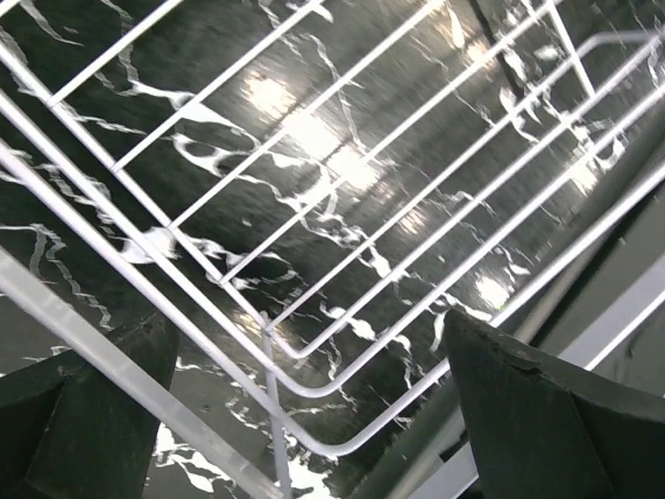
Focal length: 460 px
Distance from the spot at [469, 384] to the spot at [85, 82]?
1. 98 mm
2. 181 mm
2. 181 mm
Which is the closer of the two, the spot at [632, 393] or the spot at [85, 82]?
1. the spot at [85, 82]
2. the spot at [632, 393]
2. the spot at [632, 393]
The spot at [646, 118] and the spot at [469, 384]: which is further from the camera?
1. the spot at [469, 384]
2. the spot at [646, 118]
2. the spot at [646, 118]
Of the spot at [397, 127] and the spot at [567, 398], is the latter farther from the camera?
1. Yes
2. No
2. No
